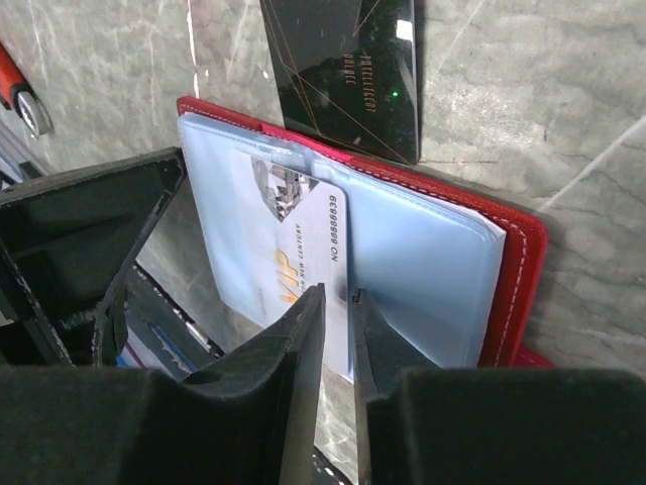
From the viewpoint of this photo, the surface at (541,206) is 0.096 metres away.
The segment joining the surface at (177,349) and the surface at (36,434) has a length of 0.376 metres.
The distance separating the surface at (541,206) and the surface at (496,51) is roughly 0.036 metres.
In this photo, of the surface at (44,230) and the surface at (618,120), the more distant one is the surface at (44,230).
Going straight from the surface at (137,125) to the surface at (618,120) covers 0.227 metres.
